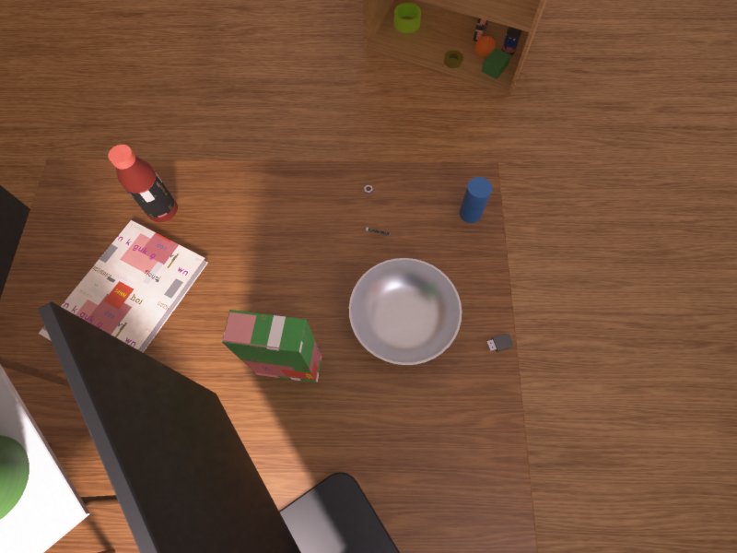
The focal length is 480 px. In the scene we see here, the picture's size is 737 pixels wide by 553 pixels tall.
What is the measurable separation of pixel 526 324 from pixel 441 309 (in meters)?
0.72

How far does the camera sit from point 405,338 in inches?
26.81

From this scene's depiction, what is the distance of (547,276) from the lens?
137.9 centimetres

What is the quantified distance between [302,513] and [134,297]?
0.38m

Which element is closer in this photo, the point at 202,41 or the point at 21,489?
the point at 21,489

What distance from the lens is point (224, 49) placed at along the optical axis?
1731 millimetres

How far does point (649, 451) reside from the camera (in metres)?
1.20

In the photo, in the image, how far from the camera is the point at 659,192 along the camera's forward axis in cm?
148.4

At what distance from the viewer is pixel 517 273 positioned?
138.4 centimetres

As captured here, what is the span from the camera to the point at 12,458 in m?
0.37

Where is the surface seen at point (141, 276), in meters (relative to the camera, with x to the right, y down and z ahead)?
(-0.331, 0.001, 0.707)

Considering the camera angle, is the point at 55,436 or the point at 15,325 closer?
the point at 55,436

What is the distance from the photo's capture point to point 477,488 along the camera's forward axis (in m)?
0.61

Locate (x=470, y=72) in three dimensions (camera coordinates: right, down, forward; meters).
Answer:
(0.350, -0.701, 1.665)

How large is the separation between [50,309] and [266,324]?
10.18 inches

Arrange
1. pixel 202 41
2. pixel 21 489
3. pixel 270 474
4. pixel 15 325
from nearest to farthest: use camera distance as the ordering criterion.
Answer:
pixel 21 489 < pixel 270 474 < pixel 15 325 < pixel 202 41

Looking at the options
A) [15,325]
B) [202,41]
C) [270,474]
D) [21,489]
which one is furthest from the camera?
[202,41]

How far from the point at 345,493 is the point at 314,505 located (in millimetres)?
39

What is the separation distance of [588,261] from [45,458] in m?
1.36

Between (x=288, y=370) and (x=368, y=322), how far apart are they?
5.43 inches

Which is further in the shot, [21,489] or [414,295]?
[414,295]

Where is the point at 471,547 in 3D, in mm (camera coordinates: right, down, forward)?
(124, 326, 584)

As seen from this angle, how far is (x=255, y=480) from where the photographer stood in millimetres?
487
